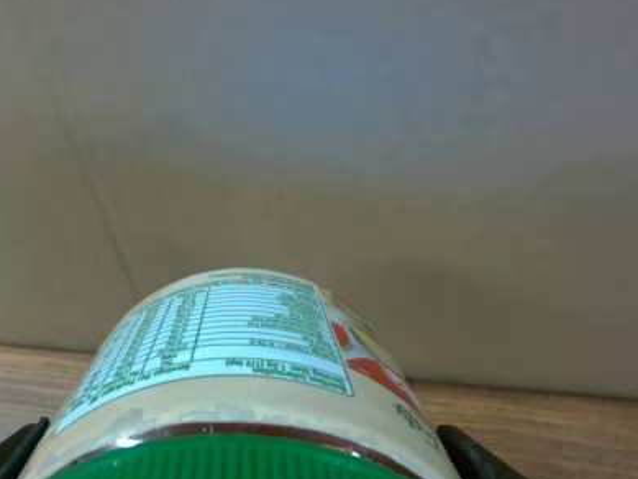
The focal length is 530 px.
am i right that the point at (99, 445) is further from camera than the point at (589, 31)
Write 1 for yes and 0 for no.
0

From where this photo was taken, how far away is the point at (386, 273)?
8.3 in

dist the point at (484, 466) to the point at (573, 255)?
5.4 in

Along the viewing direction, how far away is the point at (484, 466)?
3.1 in

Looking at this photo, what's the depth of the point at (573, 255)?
7.8 in

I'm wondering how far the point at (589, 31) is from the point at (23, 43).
6.0 in

